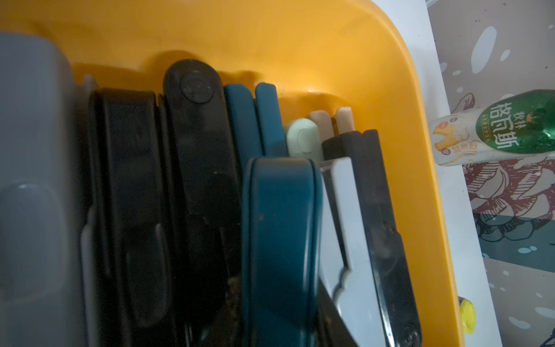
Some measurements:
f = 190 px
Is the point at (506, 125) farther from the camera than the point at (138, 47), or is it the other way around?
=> The point at (506, 125).
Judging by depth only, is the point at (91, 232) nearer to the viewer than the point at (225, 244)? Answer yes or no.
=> Yes.
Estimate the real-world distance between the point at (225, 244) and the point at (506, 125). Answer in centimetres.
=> Approximately 29.9 cm.
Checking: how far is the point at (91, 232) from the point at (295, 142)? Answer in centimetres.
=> Approximately 10.7 cm.
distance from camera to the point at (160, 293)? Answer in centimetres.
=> Approximately 7.8 cm.
